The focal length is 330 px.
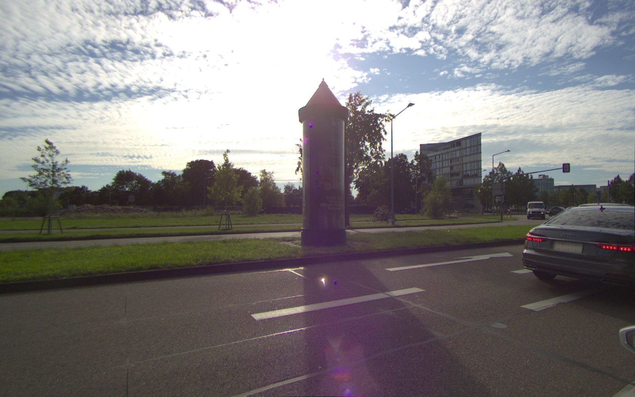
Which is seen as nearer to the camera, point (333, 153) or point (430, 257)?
point (430, 257)

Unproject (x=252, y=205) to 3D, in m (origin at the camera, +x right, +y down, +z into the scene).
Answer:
(-12.88, 0.82, 62.61)

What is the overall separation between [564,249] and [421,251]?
469 cm

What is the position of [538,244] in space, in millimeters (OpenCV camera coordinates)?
(3813, 739, 5674)

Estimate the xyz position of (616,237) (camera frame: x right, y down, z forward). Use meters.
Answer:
(4.28, 0.51, 4.70)

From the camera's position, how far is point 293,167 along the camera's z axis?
29007mm

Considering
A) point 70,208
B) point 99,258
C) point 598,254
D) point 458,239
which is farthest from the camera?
point 70,208

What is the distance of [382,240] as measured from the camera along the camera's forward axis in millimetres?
10912

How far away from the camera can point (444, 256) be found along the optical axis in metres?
9.00

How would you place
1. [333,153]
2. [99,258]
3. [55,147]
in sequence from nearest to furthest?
[99,258]
[333,153]
[55,147]

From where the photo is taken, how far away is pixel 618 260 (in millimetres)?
4577

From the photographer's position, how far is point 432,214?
43.3 m

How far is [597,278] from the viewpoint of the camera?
480cm

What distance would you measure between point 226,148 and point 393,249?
16.2 metres

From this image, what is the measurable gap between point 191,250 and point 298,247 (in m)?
2.72

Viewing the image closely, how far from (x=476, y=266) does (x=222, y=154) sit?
18494mm

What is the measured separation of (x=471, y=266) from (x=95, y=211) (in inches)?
2573

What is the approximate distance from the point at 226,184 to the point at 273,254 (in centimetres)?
1553

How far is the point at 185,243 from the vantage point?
9.92 meters

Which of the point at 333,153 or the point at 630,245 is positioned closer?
the point at 630,245

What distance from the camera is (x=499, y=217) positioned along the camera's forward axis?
41.5 m

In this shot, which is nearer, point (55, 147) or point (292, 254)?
point (292, 254)

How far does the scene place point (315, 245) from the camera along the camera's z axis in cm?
970
